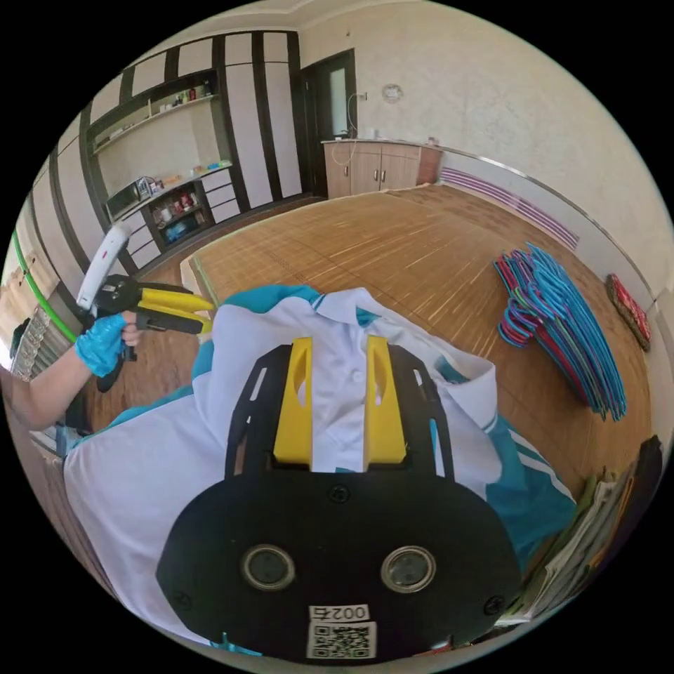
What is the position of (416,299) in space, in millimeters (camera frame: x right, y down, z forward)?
(171, -90, 408)

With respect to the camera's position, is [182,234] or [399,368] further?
[182,234]

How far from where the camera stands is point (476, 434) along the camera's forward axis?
21.6 centimetres

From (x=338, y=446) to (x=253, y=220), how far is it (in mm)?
3184

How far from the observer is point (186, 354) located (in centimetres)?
108.8

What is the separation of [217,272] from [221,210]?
274.7 cm

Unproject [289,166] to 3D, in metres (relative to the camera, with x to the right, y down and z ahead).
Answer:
(-0.793, -2.768, 2.356)

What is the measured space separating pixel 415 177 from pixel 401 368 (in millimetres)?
1980

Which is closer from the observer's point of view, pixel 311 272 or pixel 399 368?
pixel 399 368

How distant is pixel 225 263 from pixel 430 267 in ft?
2.039

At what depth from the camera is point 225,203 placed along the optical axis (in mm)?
2168

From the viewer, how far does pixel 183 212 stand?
195.3 centimetres

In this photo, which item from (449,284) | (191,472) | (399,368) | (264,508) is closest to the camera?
(264,508)

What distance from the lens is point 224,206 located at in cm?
219.1

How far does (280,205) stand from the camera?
2.720 m

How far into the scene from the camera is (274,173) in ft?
7.563

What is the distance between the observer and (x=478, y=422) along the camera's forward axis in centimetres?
21.7

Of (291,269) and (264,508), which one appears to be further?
(291,269)

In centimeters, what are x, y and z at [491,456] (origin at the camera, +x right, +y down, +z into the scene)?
(21.1, 15.9, 19.3)

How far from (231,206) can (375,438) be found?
3389mm

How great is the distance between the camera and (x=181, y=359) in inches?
42.04

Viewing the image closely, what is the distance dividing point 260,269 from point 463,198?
1.682 metres

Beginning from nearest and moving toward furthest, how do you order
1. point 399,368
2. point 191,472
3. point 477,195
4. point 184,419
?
point 399,368 → point 191,472 → point 184,419 → point 477,195
